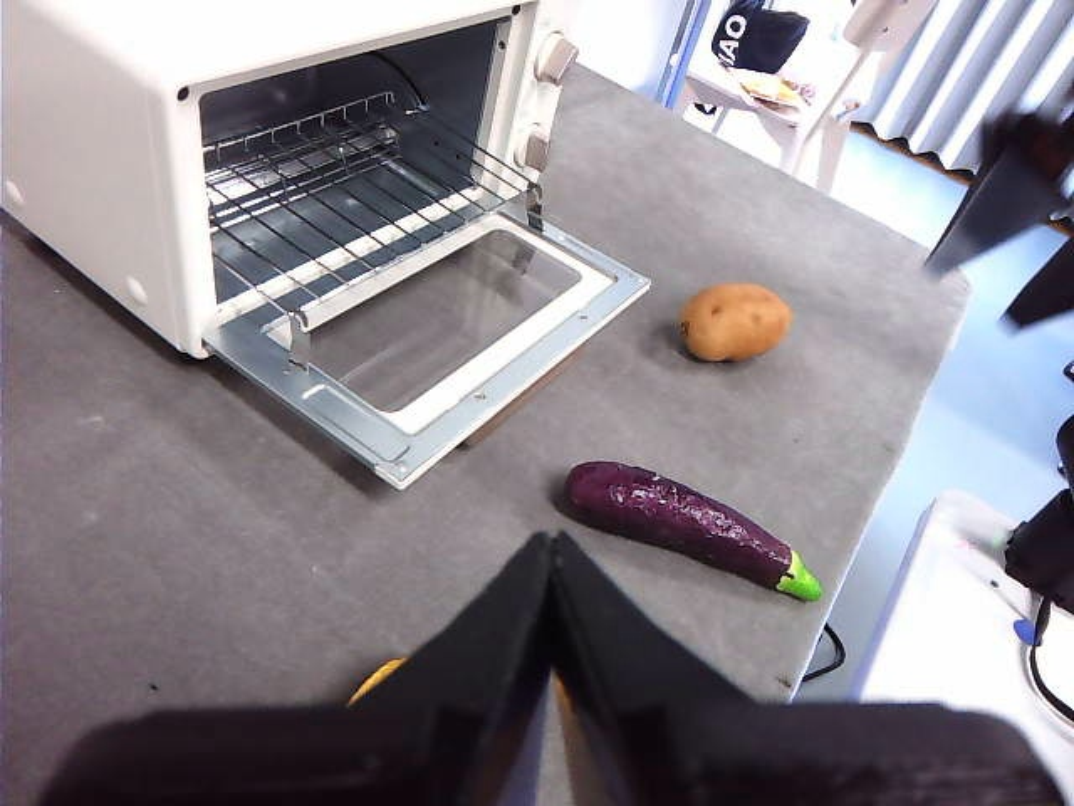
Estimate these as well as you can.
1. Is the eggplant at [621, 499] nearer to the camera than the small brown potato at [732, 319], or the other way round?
the eggplant
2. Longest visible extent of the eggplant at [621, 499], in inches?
6.0 in
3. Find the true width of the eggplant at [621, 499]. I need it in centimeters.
3.7 cm
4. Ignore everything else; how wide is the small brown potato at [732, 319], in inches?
2.4 in
